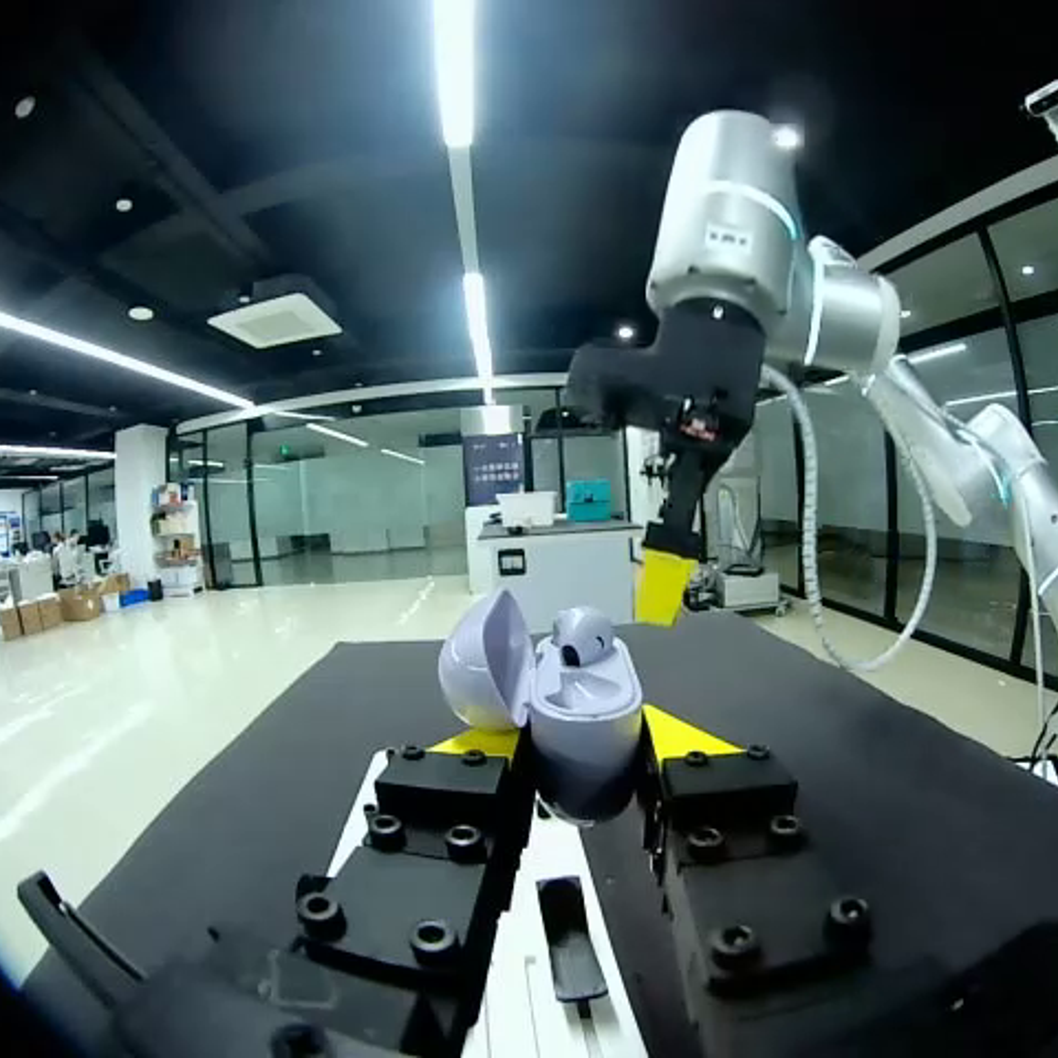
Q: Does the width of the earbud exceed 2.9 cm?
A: no
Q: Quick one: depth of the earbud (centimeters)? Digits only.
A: 11.2
